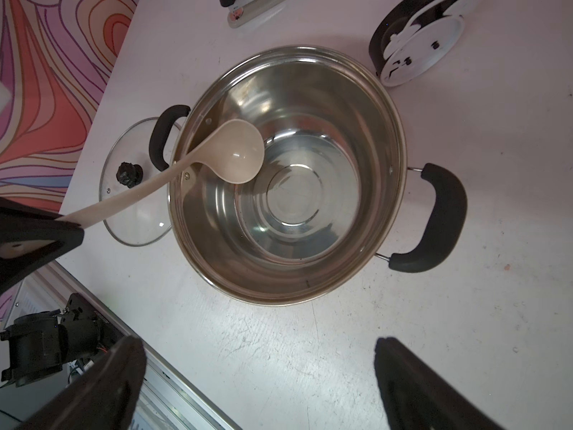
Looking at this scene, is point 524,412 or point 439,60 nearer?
point 524,412

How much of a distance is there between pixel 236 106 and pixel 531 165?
351 mm

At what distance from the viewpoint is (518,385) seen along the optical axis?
269 mm

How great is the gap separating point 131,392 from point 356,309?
284mm

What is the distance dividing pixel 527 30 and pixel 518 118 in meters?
0.103

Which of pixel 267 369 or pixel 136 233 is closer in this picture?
pixel 267 369

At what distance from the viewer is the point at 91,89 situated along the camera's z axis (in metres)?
0.549

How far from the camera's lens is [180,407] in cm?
36.9

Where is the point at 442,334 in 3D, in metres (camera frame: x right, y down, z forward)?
(0.174, 0.126, 0.292)

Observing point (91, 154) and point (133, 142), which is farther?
point (91, 154)

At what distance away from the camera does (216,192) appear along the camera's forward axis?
0.358 meters

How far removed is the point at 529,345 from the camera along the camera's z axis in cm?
27.1

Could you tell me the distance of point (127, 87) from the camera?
52.0 cm

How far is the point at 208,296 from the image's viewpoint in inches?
15.13

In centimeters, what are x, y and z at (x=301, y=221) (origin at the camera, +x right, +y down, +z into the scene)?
(1.9, 0.9, 36.2)

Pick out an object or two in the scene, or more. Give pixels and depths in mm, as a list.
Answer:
- round black-and-white clock (415,45): 287 mm

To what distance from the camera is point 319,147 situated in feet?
1.187

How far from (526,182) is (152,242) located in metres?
0.540
